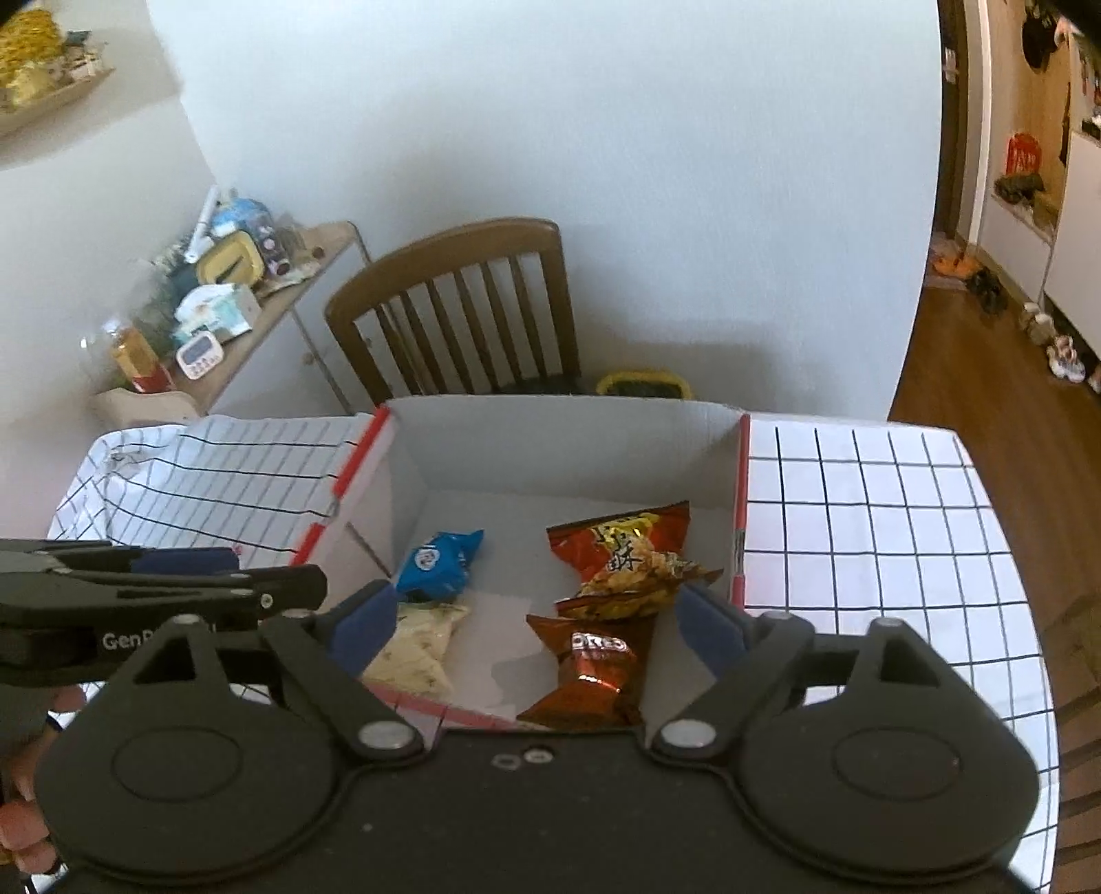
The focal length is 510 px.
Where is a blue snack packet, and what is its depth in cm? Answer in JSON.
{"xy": [439, 562], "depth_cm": 35.9}
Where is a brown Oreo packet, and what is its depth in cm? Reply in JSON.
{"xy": [590, 670], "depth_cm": 28.4}
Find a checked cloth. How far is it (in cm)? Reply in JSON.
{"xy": [873, 521], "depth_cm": 35.1}
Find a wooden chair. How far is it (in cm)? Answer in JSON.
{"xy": [468, 307], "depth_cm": 96.4}
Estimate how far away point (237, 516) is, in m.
0.515
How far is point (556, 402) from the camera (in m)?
0.359
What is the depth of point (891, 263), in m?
0.862
